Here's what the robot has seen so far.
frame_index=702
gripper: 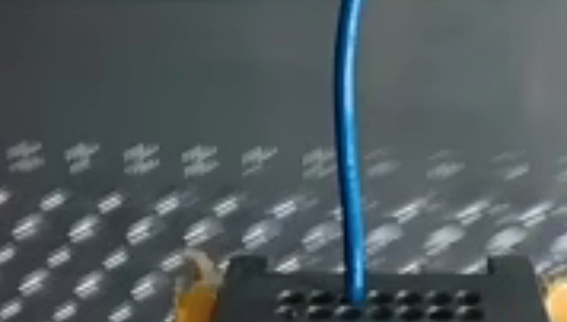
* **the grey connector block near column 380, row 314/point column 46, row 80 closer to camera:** The grey connector block near column 380, row 314
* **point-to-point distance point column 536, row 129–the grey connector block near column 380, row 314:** 18.5 cm
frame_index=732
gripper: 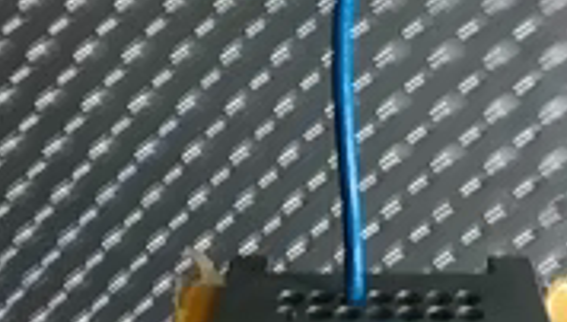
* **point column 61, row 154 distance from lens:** 40.2 cm
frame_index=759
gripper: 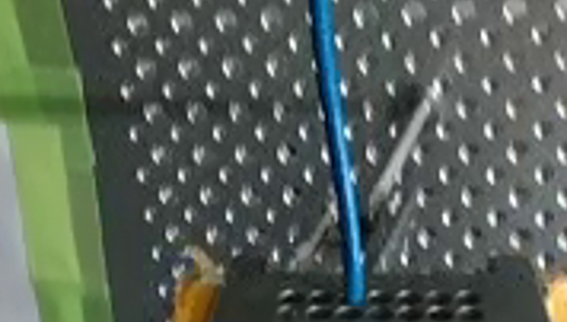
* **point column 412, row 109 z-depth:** 39.0 cm
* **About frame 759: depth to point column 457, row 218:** 40.8 cm
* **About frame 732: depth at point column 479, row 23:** 33.8 cm
